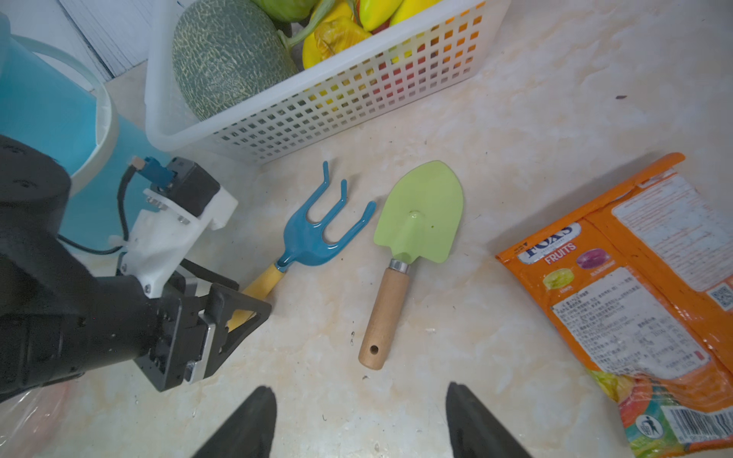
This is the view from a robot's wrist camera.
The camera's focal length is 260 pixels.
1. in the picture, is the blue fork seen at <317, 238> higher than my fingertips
yes
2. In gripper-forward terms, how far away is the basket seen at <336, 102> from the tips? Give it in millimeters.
about 200 millimeters
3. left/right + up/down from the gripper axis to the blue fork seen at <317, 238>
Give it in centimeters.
left by 4.8 centimeters, down by 2.8 centimeters
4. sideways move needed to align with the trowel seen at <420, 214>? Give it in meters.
right by 0.052 meters
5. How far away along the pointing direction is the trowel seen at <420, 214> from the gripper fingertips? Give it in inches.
about 6.1 inches
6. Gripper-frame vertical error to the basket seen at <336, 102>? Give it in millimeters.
up by 89 millimeters
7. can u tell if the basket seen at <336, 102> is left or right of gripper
left
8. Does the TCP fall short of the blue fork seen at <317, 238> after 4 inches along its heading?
yes
